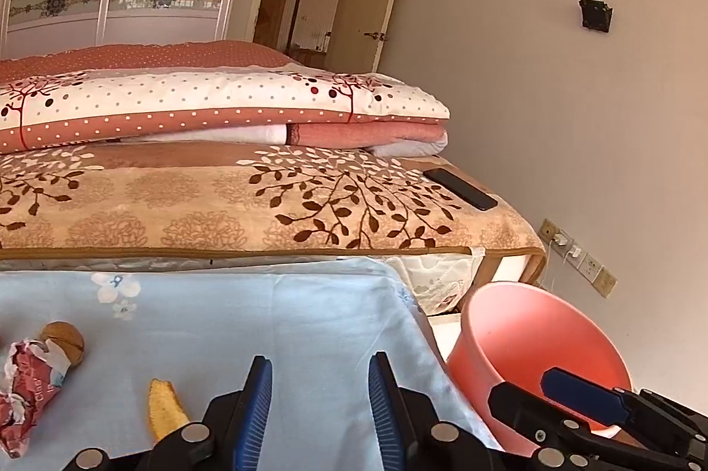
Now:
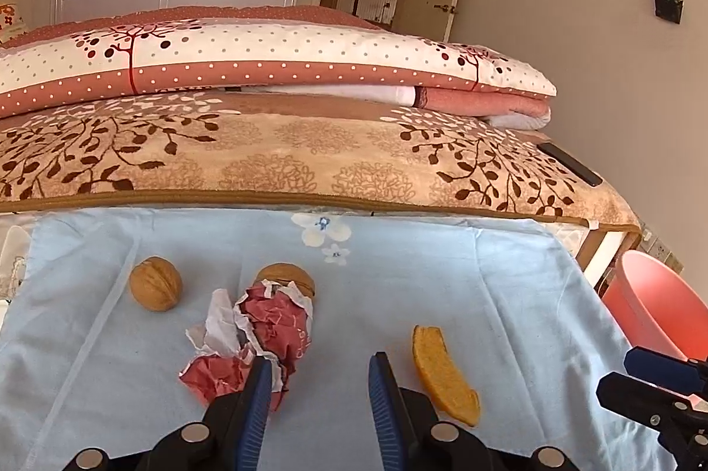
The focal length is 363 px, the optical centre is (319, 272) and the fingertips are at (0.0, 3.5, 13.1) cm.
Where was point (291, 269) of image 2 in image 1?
[64, 327]
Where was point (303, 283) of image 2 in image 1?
[66, 340]
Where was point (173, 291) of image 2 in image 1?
out of view
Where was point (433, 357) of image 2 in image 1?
[166, 409]
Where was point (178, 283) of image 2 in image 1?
out of view
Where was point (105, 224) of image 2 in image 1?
out of view
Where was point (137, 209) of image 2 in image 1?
out of view
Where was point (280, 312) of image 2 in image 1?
[27, 365]
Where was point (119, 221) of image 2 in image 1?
out of view
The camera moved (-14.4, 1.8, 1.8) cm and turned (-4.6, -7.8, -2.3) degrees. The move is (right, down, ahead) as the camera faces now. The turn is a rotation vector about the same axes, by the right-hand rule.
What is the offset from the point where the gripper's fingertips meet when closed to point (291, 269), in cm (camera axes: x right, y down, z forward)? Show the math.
Same point in image 1: (64, 327)
Lens distortion: too large to triangulate
Depth ≈ 22.5 cm
Right of the camera = (x − centre x) × depth ÷ focal length = (291 − 319) × 22.5 ÷ 363 = -1.7 cm
Down from the camera = (y − centre y) × depth ÷ focal length = (269 − 272) × 22.5 ÷ 363 = -0.2 cm
From the fingertips = (right, down, depth) − fingertips = (-1.7, -0.2, 22.5) − (0.0, 3.5, 13.1) = (-1.7, -3.7, 9.4) cm
Between the fingers? no
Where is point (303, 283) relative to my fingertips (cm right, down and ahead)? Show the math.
Same point in image 1: (66, 340)
Lens distortion: too large to triangulate
Depth ≈ 22.2 cm
Right of the camera = (x − centre x) × depth ÷ focal length = (303 − 319) × 22.2 ÷ 363 = -1.0 cm
Down from the camera = (y − centre y) × depth ÷ focal length = (283 − 272) × 22.2 ÷ 363 = 0.7 cm
From the fingertips = (right, down, depth) − fingertips = (-1.0, 0.7, 22.2) − (0.0, 3.5, 13.1) = (-1.0, -2.8, 9.1) cm
Between the fingers? no
